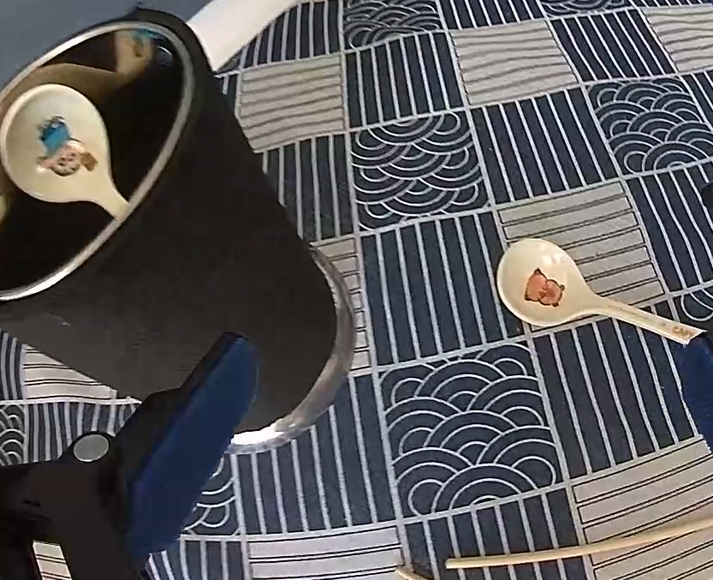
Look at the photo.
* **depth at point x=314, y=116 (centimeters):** 32
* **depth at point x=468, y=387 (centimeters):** 24
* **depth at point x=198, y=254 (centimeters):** 14
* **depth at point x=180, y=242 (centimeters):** 13
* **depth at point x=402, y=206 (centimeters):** 28
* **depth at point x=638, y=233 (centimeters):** 25
